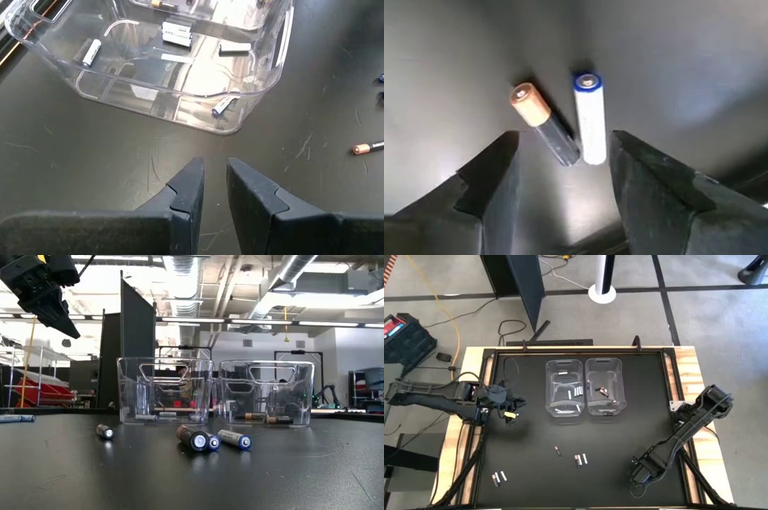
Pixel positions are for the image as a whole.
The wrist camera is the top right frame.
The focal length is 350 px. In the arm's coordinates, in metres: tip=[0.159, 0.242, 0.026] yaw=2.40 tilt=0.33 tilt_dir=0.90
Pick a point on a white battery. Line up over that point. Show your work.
White battery: pixel (590, 117)
Where the gripper would land: (553, 89)
Error right in the picture ≈ 0.013 m
Error up in the picture ≈ -0.006 m
Picture right, in the arm's axes = (cos(yaw), sin(yaw)) = (cos(2.40), sin(2.40)) = (-0.737, 0.675)
Picture up, in the arm's axes = (-sin(yaw), cos(yaw)) = (-0.675, -0.737)
Move = error right × picture right + error up × picture up = 0.013 × (-0.737, 0.675) + (-0.006) × (-0.675, -0.737) = (-0.006, 0.013) m
New position = tip + move = (0.159, 0.242) + (-0.006, 0.013) = (0.153, 0.255) m
Distance to move = √((-0.006)² + 0.013²) = 0.014 m
Lined up to begin with (within 0.02 m)? 0.014 < 0.02, so yes
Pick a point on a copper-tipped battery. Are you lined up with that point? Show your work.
Copper-tipped battery: pixel (542, 122)
Where the gripper would land: (553, 89)
Error right in the picture ≈ -0.005 m
Error up in the picture ≈ -0.007 m
Picture right, in the arm's axes = (cos(yaw), sin(yaw)) = (cos(2.40), sin(2.40)) = (-0.737, 0.675)
Picture up, in the arm's axes = (-sin(yaw), cos(yaw)) = (-0.675, -0.737)
Move = error right × picture right + error up × picture up = -0.005 × (-0.737, 0.675) + (-0.007) × (-0.675, -0.737) = (0.008, 0.002) m
New position = tip + move = (0.159, 0.242) + (0.008, 0.002) = (0.167, 0.244) m
Distance to move = √(0.008² + 0.002²) = 0.008 m
Lined up (within 0.02 m)? 0.008 < 0.02, so yes
